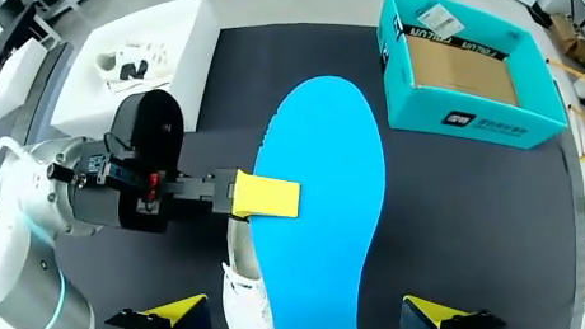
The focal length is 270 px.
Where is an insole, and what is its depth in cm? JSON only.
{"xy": [322, 139], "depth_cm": 17.5}
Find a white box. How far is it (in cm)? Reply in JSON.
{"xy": [183, 23], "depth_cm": 48.0}
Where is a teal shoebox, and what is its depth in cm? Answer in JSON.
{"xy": [467, 75], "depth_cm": 52.8}
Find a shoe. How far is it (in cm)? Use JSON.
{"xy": [246, 306], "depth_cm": 38.1}
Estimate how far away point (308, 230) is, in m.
0.166
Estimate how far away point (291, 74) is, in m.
0.536
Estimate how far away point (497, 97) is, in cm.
51.7
